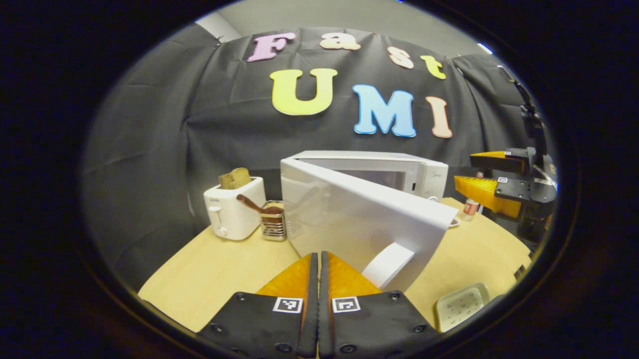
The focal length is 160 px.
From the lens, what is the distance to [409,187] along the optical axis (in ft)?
1.205

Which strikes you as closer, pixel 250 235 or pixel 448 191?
pixel 250 235

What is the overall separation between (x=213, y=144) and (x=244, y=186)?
458 millimetres

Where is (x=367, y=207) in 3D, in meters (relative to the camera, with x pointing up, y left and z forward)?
(-0.027, -0.046, 0.146)

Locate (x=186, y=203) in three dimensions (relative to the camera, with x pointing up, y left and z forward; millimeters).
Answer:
(-130, 722, 640)

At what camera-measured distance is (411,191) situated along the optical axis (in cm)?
37.5

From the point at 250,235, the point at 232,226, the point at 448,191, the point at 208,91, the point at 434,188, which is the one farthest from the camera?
the point at 448,191

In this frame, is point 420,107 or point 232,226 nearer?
point 232,226

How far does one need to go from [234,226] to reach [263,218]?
99 mm

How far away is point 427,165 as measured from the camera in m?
0.342

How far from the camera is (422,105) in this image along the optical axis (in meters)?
0.712

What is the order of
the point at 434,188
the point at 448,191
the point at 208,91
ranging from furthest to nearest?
the point at 448,191 > the point at 208,91 > the point at 434,188

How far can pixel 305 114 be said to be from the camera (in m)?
0.709

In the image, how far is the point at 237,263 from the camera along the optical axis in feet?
1.086

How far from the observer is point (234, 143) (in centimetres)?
70.7

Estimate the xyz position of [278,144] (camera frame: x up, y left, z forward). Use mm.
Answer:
(207, 198, 734)

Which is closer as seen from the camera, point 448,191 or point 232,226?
point 232,226

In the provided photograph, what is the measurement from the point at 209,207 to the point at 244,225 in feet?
0.426

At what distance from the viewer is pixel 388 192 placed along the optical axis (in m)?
0.142

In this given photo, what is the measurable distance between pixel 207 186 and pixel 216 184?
64 millimetres

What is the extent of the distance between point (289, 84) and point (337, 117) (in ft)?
1.081

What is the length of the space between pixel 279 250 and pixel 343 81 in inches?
35.79

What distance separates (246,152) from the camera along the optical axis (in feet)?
2.384
